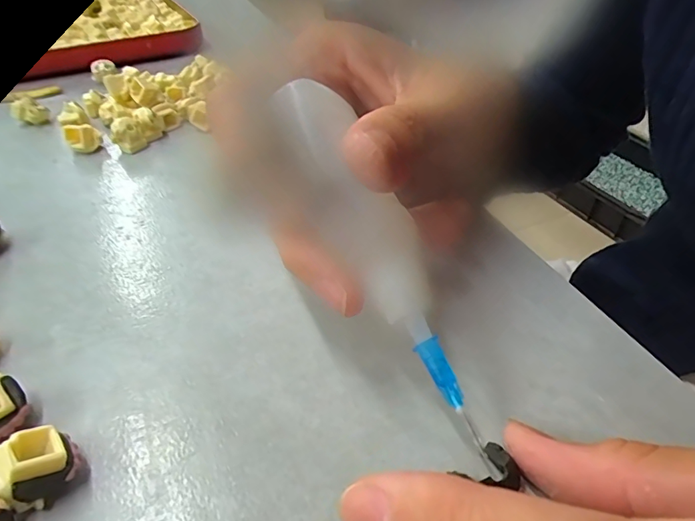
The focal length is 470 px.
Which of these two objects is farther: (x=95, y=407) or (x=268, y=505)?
(x=95, y=407)

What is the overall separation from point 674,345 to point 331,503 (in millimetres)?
273

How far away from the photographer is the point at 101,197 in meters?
0.207

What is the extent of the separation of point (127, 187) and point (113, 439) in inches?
5.03

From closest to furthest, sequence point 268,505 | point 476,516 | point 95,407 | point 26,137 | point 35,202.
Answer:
1. point 476,516
2. point 268,505
3. point 95,407
4. point 35,202
5. point 26,137

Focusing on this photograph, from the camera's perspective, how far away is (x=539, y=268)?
165 millimetres

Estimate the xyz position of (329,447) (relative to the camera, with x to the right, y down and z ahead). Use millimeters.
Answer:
(-4, 47, 119)

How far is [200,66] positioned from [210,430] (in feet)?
0.808

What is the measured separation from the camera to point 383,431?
4.79 inches

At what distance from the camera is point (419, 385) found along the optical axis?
0.434 ft

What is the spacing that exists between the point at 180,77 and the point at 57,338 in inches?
7.57

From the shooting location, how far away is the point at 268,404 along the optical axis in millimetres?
128

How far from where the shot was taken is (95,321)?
15.2cm

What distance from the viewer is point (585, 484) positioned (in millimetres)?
95

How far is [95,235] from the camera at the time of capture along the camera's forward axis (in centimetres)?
18.6

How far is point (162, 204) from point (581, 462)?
180 mm

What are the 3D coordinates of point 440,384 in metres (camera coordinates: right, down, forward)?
(0.023, 0.030, 0.113)

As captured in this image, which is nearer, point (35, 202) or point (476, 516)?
point (476, 516)

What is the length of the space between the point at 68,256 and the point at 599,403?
0.183m

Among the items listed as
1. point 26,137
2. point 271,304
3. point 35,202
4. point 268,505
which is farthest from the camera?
point 26,137

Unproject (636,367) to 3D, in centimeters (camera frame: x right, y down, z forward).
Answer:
(8.6, 3.2, 13.5)

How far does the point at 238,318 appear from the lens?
0.151 meters
